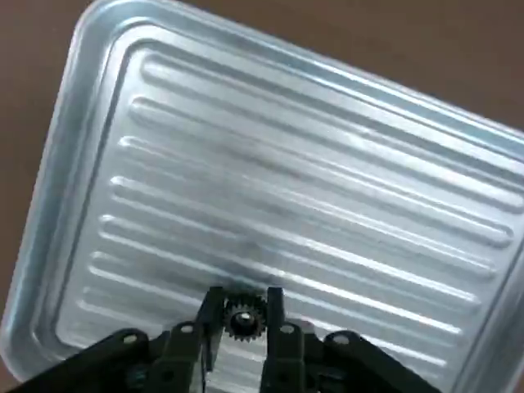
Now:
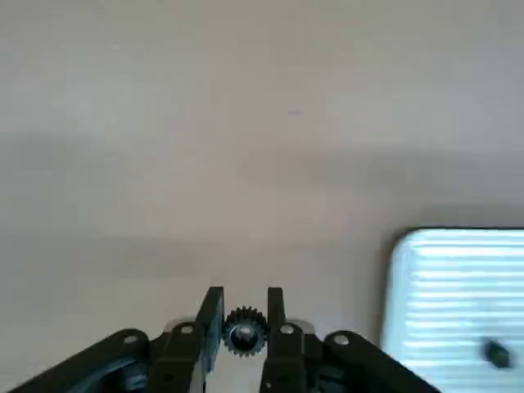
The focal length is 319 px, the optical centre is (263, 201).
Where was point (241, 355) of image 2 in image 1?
moved
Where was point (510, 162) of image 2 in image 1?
out of view
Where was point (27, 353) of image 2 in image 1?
out of view
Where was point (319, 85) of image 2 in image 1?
out of view
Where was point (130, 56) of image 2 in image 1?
out of view
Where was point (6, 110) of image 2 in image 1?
out of view
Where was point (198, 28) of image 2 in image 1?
out of view
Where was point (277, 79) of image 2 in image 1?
out of view
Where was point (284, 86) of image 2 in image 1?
out of view
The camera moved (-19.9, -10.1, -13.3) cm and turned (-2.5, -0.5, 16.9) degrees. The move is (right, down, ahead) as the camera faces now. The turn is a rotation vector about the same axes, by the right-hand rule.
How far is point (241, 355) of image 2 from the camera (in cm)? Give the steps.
Match in image 1: it moved, so can't triangulate
Estimated depth ≈ 14.5 cm
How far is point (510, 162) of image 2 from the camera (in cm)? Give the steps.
Match in image 1: out of view, so can't triangulate
Estimated depth ≈ 27.1 cm
